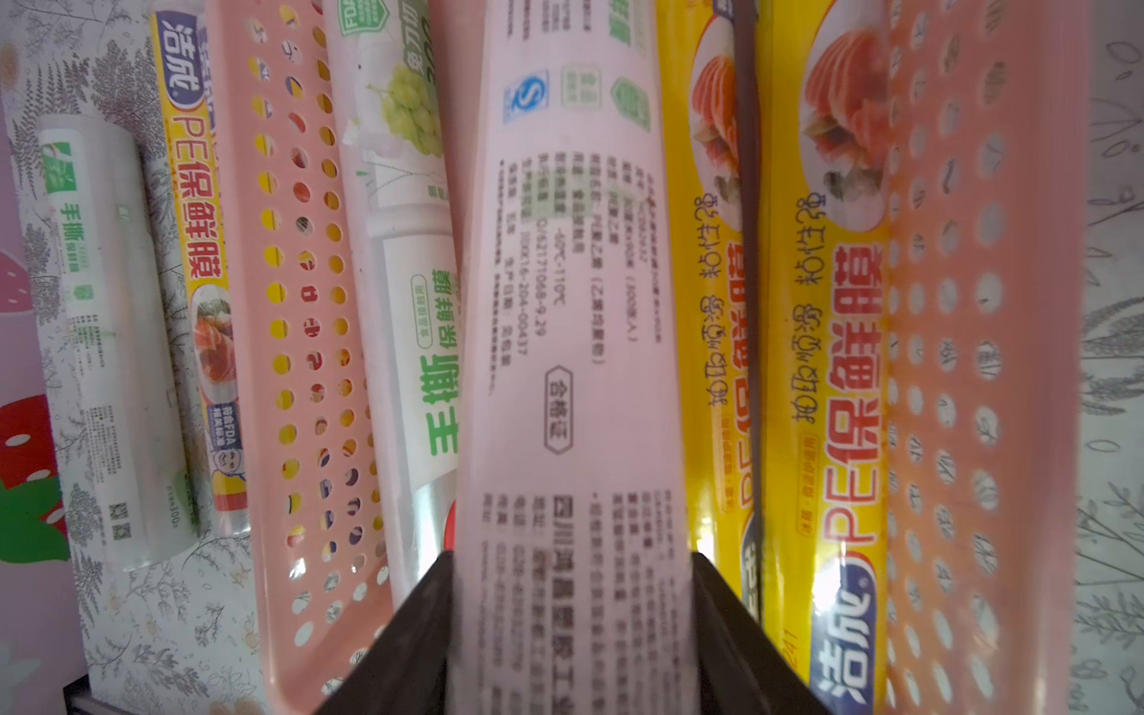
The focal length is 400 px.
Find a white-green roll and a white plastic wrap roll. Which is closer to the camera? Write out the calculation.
White-green roll: at (105, 323), depth ≈ 28.2 cm
White plastic wrap roll: at (570, 311), depth ≈ 8.4 cm
Depths: 8.4 < 28.2
Closer: white plastic wrap roll
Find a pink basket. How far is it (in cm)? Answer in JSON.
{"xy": [966, 370], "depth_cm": 10.2}
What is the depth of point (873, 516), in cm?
13.3
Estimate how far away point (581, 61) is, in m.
0.098
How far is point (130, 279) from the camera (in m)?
0.293
